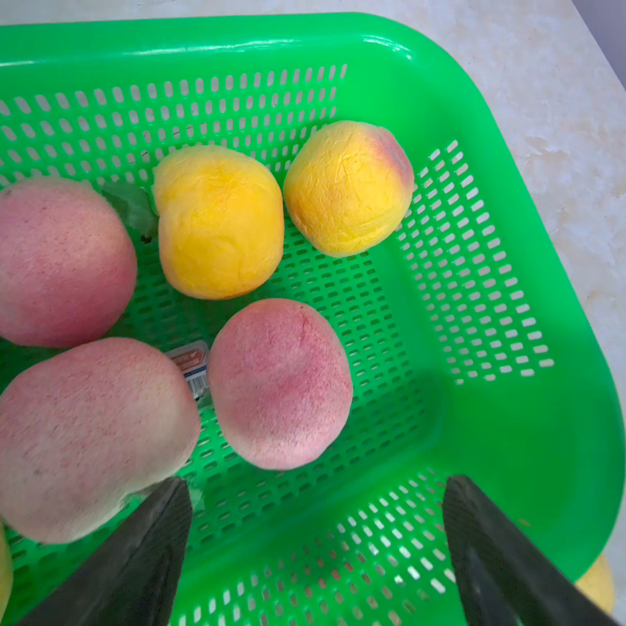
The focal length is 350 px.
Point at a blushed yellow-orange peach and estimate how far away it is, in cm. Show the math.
Location: (348, 183)
Opposite edges: (295, 224), (401, 148)
Size in pixels = sqrt((401 - 295)**2 + (224 - 148)**2) = 130 px
Physical size ~ 7.2 cm
Depth = focal length * physical size / size in pixels = 350 * 7.2 / 130 = 19.4 cm
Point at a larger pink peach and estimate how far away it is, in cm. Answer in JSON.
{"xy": [38, 262], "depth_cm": 13.7}
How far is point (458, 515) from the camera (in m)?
0.087
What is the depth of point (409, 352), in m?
0.248
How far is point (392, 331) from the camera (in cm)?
24.8
